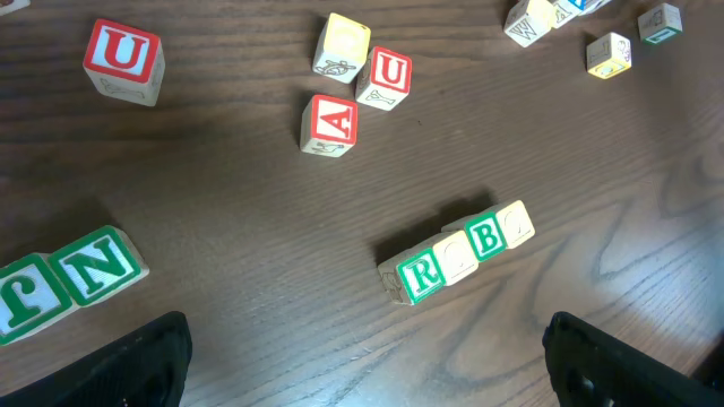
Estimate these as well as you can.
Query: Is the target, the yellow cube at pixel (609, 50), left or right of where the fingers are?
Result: right
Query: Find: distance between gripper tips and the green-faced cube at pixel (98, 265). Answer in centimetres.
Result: 14.8
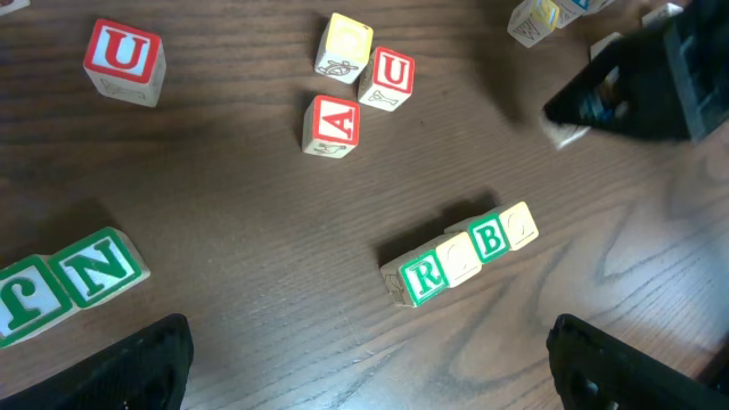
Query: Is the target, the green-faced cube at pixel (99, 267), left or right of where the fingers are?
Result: left
